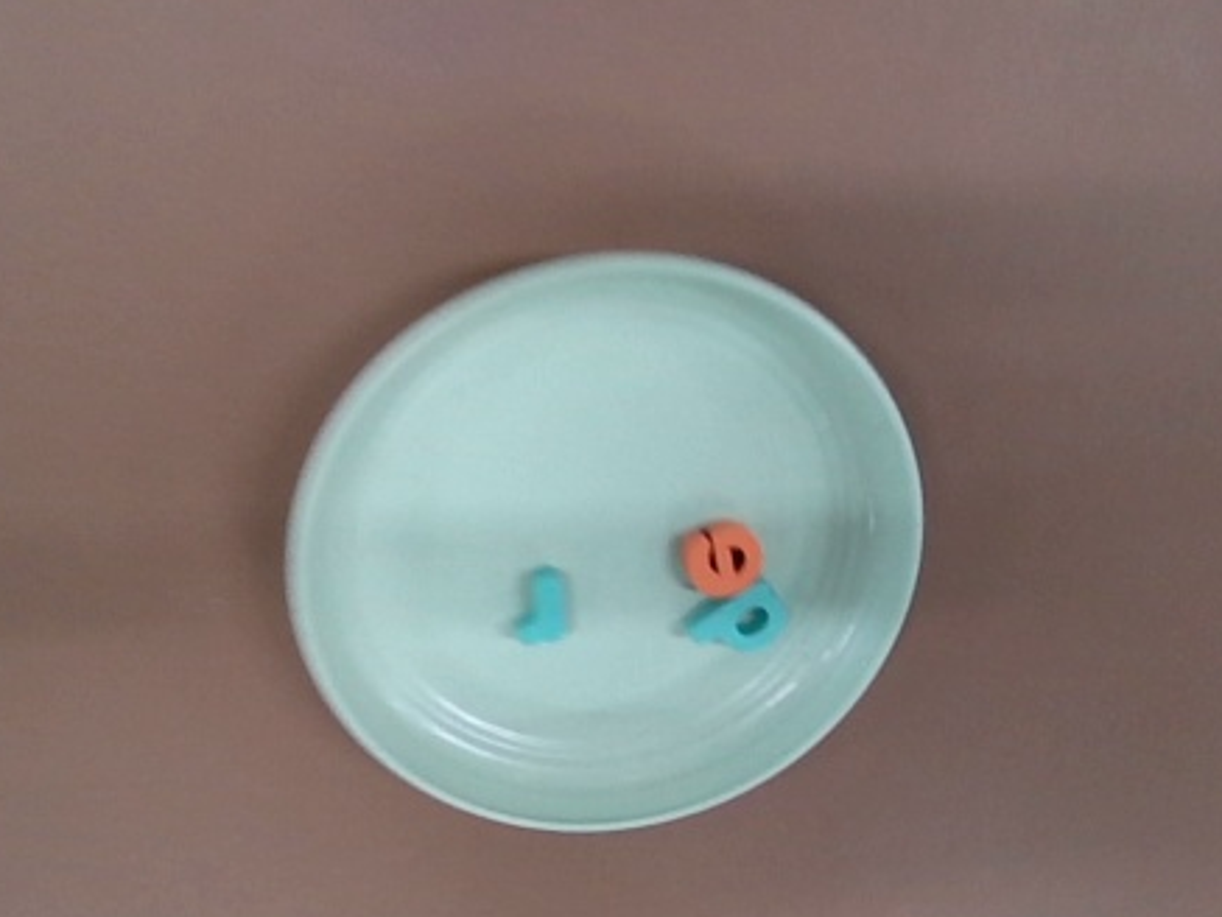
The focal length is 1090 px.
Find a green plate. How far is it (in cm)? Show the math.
Pixel: (594, 406)
Opposite edges: (289, 542), (918, 542)
Size in the image = 918 - 289 = 629 px
Actual size ~ 19.7 cm
Distance = focal length * actual size / size in the image = 1090 * 19.7 / 629 = 34.1 cm
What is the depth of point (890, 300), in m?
0.336
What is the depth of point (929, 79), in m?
0.309
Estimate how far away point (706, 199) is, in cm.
31.7
